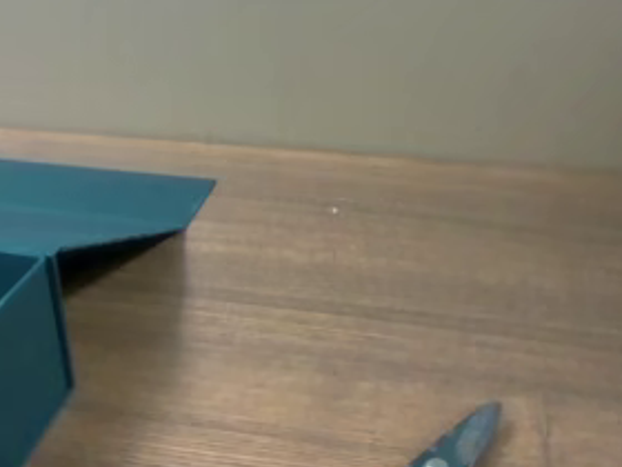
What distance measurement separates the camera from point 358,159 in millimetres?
621

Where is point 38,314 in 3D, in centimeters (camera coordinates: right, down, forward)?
(-12.3, 3.6, 33.4)

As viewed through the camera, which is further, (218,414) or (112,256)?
(112,256)

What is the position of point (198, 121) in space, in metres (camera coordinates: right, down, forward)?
(-0.100, -0.101, 0.640)

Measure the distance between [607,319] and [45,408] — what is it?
1.033 ft

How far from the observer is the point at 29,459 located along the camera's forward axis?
0.338m

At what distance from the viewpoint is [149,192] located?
56.1 cm

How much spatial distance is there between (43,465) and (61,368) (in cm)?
4.6

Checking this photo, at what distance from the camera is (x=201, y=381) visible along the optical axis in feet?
1.256

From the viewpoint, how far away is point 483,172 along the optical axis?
60.3 cm

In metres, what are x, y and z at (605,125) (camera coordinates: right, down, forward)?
(0.247, -0.091, 0.592)

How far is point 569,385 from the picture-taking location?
0.383m

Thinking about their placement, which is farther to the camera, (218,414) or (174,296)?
(174,296)

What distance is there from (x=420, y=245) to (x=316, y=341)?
12.7cm

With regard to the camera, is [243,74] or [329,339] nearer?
[329,339]

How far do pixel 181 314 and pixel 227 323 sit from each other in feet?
0.095

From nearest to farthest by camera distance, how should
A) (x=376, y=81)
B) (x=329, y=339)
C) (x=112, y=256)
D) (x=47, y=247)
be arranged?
(x=47, y=247) < (x=329, y=339) < (x=112, y=256) < (x=376, y=81)

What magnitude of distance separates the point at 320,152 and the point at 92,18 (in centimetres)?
22.6

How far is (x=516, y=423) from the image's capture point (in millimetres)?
361

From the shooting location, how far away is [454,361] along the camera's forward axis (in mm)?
399

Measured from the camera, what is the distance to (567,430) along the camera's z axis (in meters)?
0.357

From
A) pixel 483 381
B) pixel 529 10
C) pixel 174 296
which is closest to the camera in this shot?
pixel 483 381

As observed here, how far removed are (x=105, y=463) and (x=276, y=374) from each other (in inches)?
3.76
